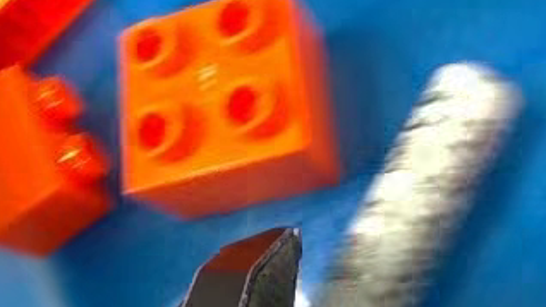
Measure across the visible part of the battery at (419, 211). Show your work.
Actual size ~ 1.6 cm
Edges: (372, 186), (455, 231)
Size in pixels = sqrt((455 - 372)**2 + (231 - 186)**2) = 94 px
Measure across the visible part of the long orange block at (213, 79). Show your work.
Actual size ~ 3.8 cm
Edges: (196, 8), (244, 206)
Size in pixels = sqrt((244 - 196)**2 + (206 - 8)**2) = 204 px
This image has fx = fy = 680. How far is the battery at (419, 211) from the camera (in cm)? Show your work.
Depth = focal length * actual size / size in pixels = 680 * 1.6 / 94 = 11.6 cm
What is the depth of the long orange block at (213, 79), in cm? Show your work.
Depth = focal length * actual size / size in pixels = 680 * 3.8 / 204 = 12.7 cm
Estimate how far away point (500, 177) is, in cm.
12.1
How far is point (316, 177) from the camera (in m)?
0.124
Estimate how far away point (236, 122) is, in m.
0.118
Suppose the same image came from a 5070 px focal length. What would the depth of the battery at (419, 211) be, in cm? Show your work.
Depth = focal length * actual size / size in pixels = 5070 * 1.6 / 94 = 86.3 cm
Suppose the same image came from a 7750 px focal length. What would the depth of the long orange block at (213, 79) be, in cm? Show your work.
Depth = focal length * actual size / size in pixels = 7750 * 3.8 / 204 = 144.4 cm
